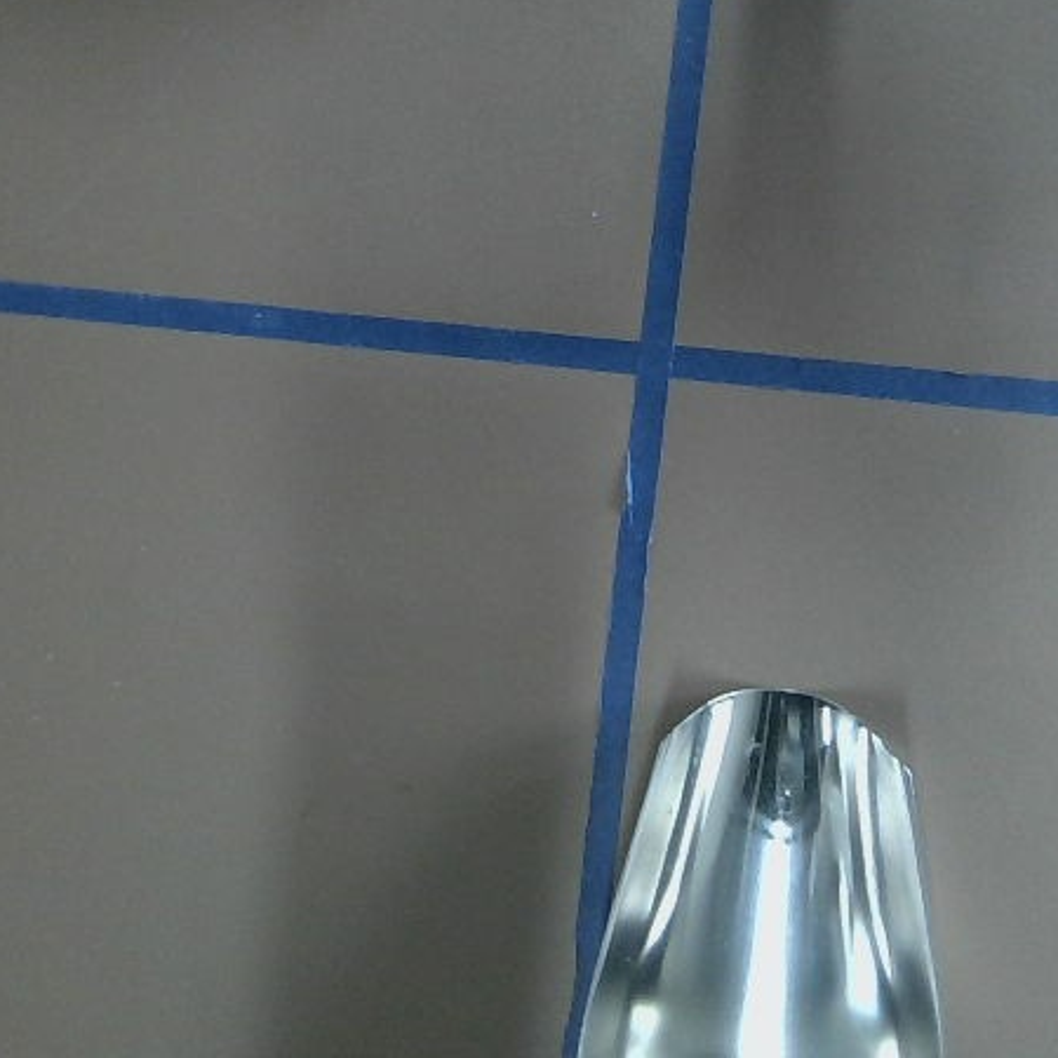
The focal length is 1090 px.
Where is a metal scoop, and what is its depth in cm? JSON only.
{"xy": [767, 922], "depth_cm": 30.5}
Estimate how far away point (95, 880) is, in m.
0.346
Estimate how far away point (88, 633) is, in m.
0.345
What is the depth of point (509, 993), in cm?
33.5
